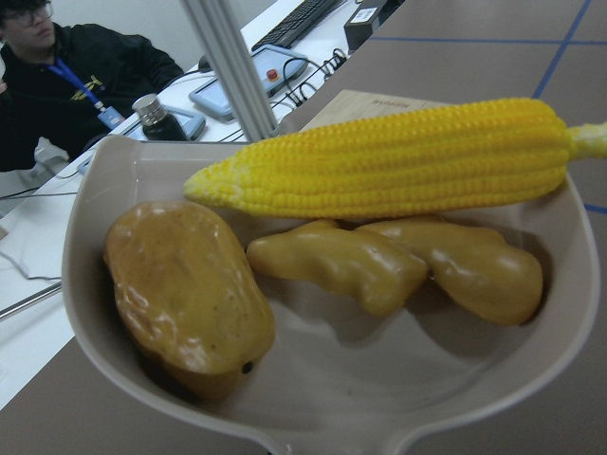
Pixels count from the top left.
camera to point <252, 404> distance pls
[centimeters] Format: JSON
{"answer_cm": 18.9}
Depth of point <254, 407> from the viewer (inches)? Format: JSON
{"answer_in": 7.4}
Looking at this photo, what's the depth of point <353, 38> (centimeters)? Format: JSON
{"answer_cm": 117.6}
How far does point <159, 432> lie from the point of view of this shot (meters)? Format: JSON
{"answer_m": 0.473}
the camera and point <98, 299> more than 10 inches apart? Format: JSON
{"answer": false}
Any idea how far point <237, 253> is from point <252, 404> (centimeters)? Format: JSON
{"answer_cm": 6.5}
